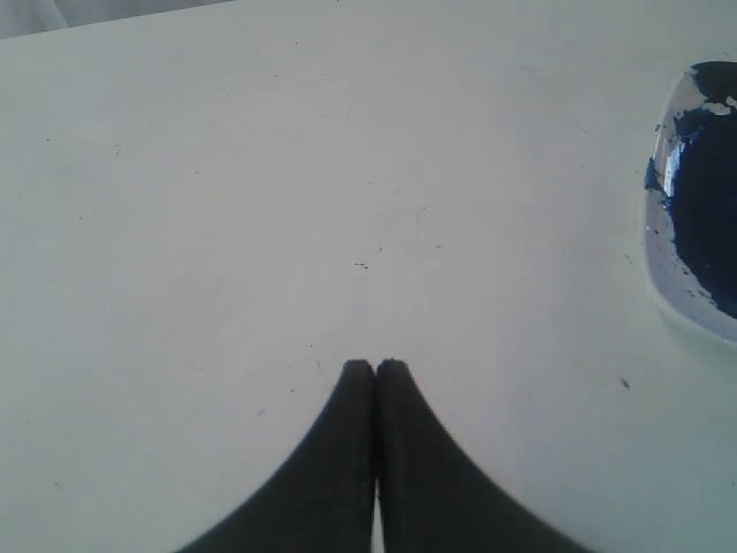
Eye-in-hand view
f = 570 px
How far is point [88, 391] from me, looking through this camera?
11.7 in
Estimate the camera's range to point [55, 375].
12.1 in
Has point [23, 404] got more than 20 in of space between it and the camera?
nope
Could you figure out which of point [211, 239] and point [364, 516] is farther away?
point [211, 239]
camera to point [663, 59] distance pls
17.5 in
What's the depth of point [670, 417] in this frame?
9.5 in
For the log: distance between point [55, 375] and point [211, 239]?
4.6 in
